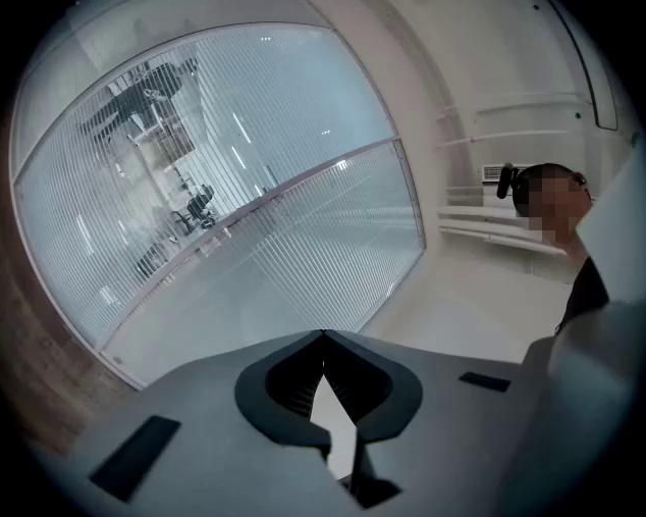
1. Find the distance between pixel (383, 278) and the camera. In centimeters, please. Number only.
107.2
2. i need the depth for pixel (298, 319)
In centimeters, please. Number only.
77.8
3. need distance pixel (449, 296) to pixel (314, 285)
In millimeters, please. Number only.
1215
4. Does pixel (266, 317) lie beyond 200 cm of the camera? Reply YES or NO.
NO
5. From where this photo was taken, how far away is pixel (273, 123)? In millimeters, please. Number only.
491
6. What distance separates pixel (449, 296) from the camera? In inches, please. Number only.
43.6
